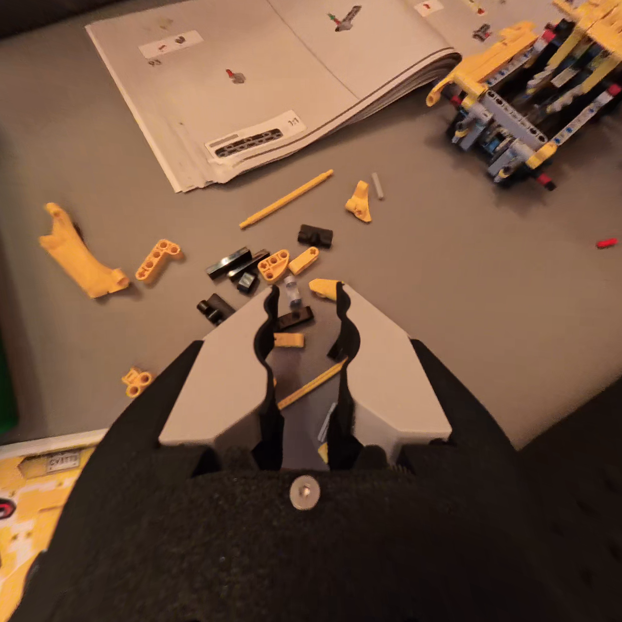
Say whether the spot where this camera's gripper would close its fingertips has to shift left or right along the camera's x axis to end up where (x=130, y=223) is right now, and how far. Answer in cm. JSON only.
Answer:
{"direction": "left", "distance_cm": 12.7}

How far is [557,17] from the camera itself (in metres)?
0.287

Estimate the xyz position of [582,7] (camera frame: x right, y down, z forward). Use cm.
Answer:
(19.1, -21.3, 18.4)

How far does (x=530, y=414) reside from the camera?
172 millimetres

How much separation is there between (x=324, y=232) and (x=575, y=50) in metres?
0.242

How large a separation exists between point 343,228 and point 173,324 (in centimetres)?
13.7

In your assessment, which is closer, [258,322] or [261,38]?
[258,322]

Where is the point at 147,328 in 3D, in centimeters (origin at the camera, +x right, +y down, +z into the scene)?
(-10.4, 1.1, 16.6)

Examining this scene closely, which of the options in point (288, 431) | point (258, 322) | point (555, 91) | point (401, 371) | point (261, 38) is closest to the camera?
point (401, 371)

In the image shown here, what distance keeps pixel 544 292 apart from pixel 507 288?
2.9 cm

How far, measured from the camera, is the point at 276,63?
22.8 centimetres

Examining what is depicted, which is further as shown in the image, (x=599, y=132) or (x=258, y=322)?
(x=599, y=132)

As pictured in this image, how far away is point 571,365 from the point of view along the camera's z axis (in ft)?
0.602

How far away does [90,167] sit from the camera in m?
0.192

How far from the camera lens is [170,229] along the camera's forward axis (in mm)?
185

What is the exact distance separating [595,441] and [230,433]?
212 millimetres

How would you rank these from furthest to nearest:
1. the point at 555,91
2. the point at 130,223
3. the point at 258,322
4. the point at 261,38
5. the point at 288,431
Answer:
the point at 261,38 > the point at 555,91 > the point at 130,223 > the point at 288,431 > the point at 258,322

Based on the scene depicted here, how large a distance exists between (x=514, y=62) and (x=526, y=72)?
0.034m

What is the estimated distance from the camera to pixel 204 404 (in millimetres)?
71

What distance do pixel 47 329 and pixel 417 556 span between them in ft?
0.712

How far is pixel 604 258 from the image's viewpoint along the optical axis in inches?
8.27

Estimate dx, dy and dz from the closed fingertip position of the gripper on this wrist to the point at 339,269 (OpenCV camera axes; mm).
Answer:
(21, -15, 36)

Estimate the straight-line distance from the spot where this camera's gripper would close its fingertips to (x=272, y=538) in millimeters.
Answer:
121

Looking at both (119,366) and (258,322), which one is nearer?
(258,322)

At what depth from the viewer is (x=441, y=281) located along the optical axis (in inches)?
7.59

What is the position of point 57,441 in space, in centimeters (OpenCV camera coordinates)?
(-14.1, 7.3, 14.5)

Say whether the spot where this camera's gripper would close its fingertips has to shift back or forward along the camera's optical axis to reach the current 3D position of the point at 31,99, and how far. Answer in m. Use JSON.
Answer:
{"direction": "forward", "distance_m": 0.050}
